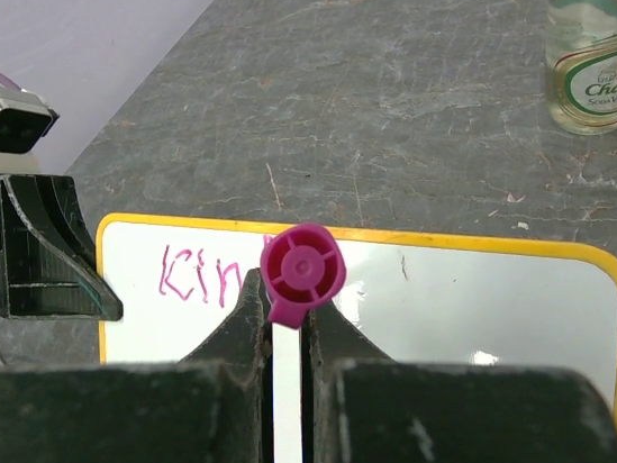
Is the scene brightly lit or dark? Fairly bright, daylight-like
Depth of the pink-capped marker located at column 301, row 273 from the viewer? 89 millimeters, roughly.
Has point column 66, row 21 got more than 500 millimeters of space between it and the camera? Answer yes or no. yes
how far away is point column 138, row 311 from the camera in this shot I'd estimate 281 millimeters.
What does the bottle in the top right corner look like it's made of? Clear glass or plastic
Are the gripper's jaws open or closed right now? The gripper is closed around a pink-ended object.
Next, the distance between point column 359, row 306 and the pink-capped marker located at column 301, row 273. They're about 117 millimeters apart.
